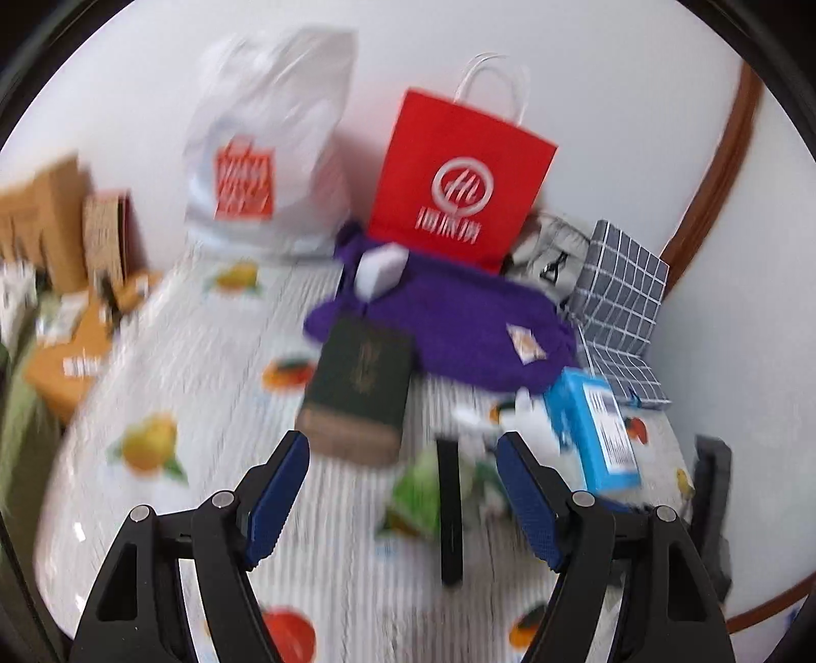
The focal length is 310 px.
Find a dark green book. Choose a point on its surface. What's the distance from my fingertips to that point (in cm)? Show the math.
Where the fingertips would meet: pixel (402, 436), depth ≈ 13.1 cm
Dark green book: pixel (357, 383), depth ≈ 24.2 cm
Ahead = object depth - fingertip depth = 24.2 - 13.1 = 11.1 cm
Right of the fingertips ≈ -3.5 cm
Down from the fingertips ≈ -1.2 cm
Distance = √(ahead² + right² + down²) = √(11.1² + (-3.5)² + (-1.2)²) = 11.7 cm
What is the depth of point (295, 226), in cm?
35.9
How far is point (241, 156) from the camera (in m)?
0.265
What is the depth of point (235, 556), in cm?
5.3
